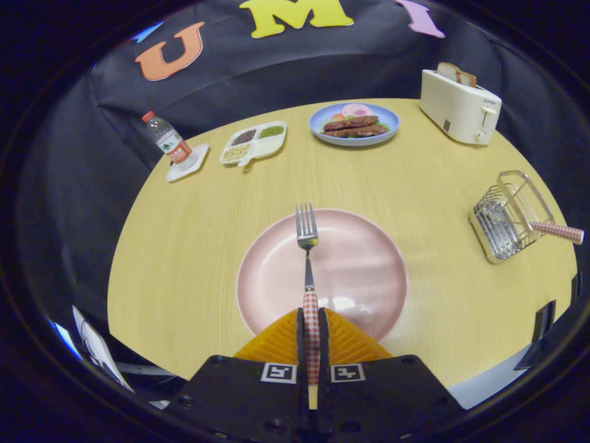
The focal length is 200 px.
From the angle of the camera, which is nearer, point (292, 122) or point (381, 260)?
point (381, 260)

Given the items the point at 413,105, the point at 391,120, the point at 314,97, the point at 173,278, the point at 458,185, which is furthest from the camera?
the point at 314,97

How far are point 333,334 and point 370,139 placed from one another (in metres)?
0.36

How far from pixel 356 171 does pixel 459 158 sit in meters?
0.24

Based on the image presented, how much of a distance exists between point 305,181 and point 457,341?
0.38 metres

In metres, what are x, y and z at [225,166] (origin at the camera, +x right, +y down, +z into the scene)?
(-0.168, -0.148, 0.438)

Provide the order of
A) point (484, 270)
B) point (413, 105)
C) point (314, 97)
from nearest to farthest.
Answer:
point (484, 270) < point (413, 105) < point (314, 97)

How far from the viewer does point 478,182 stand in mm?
246

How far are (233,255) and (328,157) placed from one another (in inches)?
10.53

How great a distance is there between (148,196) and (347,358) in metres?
0.67

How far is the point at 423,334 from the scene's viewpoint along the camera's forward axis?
0.16 m

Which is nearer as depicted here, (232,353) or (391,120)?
(232,353)

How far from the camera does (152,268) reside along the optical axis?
34.1 centimetres

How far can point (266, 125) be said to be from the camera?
472mm

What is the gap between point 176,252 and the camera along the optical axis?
0.34 m

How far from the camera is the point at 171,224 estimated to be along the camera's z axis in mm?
390

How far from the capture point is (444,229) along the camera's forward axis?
0.759ft

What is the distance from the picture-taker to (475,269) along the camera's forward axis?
183 mm

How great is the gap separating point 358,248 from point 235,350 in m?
0.24

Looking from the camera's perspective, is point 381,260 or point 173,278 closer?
point 381,260

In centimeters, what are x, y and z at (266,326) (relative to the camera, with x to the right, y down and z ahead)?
(-3.9, 14.4, 20.8)

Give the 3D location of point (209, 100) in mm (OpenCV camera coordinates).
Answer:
(-339, -517, 563)

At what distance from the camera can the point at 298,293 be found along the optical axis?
0.23 meters
